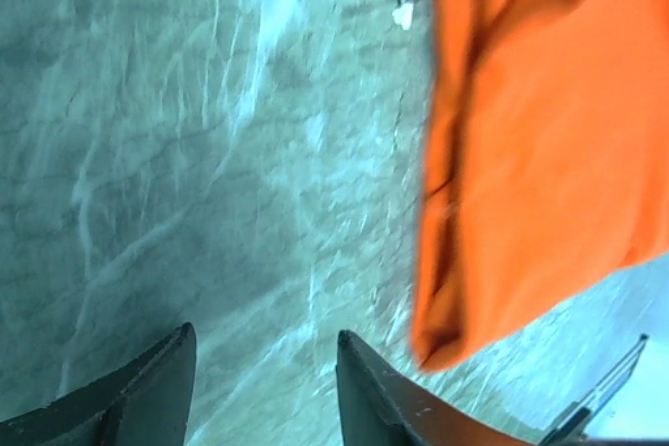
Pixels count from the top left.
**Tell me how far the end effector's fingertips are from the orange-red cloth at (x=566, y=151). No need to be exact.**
15 cm

